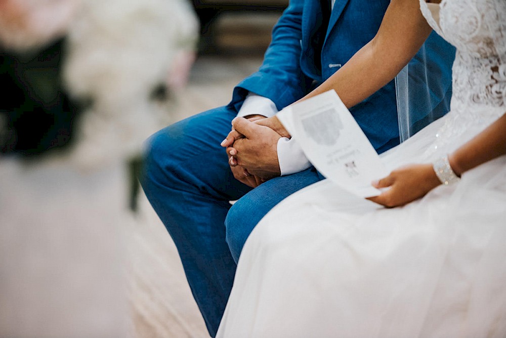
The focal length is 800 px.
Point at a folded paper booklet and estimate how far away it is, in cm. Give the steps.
Position in the image: (335, 142)
Edge pixels: (298, 103), (379, 193)
Apparent span = √((379 − 298)² + (193 − 103)²) = 121 px
True span ≈ 20.4 cm
Distance from the camera = focal length × true span / apparent span = 800 × 20.4 / 121 = 134.9 cm
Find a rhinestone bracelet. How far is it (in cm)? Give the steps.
Position in the image: (445, 171)
Edge pixels: (437, 159), (452, 183)
Apparent span = √((452 − 437)² + (183 − 159)²) = 28 px
True span ≈ 4.8 cm
Distance from the camera = focal length × true span / apparent span = 800 × 4.8 / 28 = 137.1 cm
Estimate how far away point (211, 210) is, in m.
1.72
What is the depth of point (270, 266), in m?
1.29
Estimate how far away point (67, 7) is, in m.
1.01
